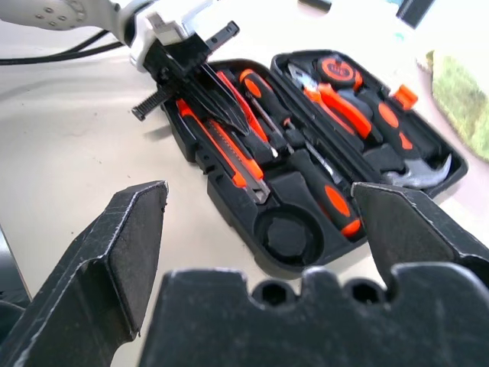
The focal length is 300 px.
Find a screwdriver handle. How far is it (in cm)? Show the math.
Location: (338, 209)
Edges: (296, 150), (356, 233)
Size in the image = √((356 - 296)² + (233 - 150)²) = 102 px
Physical size ≈ 9.3 cm
Distance = focal length × physical size / size in the image = 300 × 9.3 / 102 = 27.4 cm
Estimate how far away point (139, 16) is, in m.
0.226
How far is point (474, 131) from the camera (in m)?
0.403
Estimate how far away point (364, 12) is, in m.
0.556
